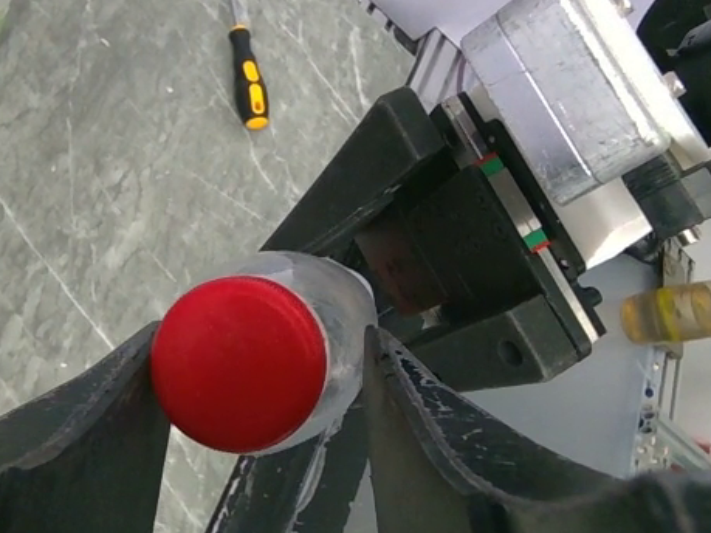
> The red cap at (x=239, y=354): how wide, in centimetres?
3.1
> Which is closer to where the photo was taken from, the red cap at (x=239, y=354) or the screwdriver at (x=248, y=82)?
red cap
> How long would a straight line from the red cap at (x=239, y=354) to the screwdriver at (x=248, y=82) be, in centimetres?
53.6
